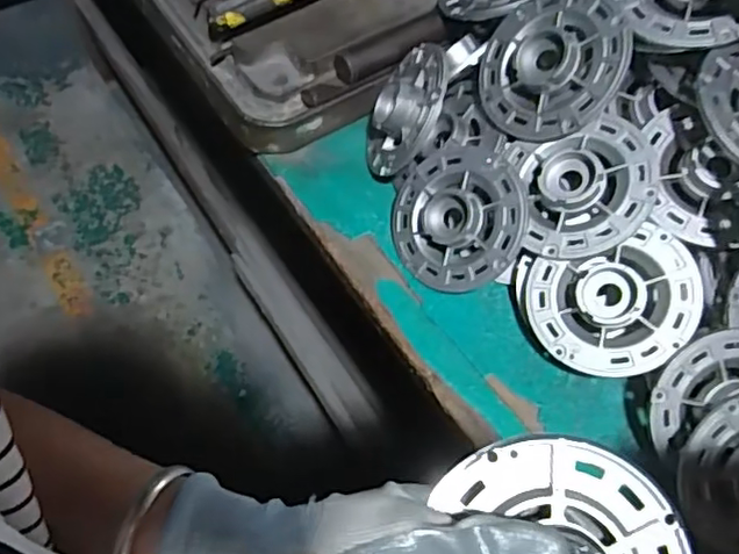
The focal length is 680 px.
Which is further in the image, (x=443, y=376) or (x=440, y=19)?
(x=440, y=19)

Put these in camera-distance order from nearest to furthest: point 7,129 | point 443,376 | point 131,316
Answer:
1. point 443,376
2. point 131,316
3. point 7,129

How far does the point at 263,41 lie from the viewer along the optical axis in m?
0.602

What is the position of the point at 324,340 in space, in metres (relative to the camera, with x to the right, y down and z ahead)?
(-0.072, 0.101, 1.068)

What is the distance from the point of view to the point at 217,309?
129.1 cm

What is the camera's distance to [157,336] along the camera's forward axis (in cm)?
127.7

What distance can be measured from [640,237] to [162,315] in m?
0.984

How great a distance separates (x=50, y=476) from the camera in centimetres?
27.2

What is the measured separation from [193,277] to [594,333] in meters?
0.978

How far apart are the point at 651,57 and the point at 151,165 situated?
3.822ft

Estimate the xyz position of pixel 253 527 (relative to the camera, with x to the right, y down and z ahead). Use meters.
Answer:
(-0.045, 0.097, 0.257)

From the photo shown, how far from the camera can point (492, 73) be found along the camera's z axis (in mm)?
555

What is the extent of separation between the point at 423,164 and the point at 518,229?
9.8 cm

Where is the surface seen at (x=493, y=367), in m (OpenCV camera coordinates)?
(0.093, 0.069, 0.527)

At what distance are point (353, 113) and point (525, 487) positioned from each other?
1.397ft

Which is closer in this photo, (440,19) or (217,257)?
(440,19)

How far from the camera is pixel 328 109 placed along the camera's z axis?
60.1 centimetres

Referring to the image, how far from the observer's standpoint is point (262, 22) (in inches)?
23.84

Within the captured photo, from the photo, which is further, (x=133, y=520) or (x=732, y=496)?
(x=732, y=496)

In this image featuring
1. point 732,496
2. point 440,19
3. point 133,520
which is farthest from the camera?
point 440,19

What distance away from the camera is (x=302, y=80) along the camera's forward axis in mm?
603

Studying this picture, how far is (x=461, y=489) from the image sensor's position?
0.277 meters

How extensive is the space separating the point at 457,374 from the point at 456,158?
16.8 centimetres
